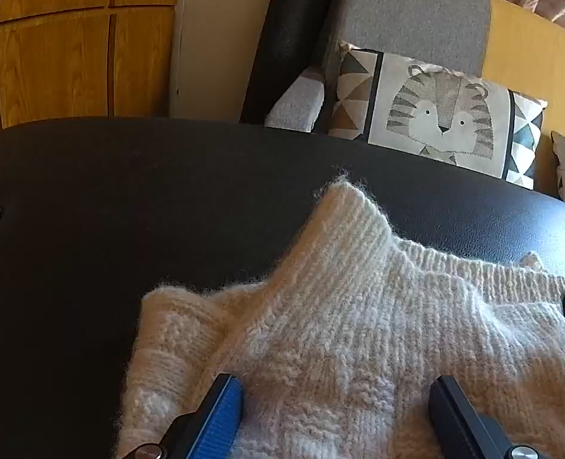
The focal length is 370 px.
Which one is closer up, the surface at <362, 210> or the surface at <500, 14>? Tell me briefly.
Closer: the surface at <362, 210>

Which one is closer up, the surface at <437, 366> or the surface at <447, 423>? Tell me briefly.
Closer: the surface at <447, 423>

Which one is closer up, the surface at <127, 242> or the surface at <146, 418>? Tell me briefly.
Closer: the surface at <146, 418>

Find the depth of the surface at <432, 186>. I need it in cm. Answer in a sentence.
It's roughly 31.5cm from the lens.

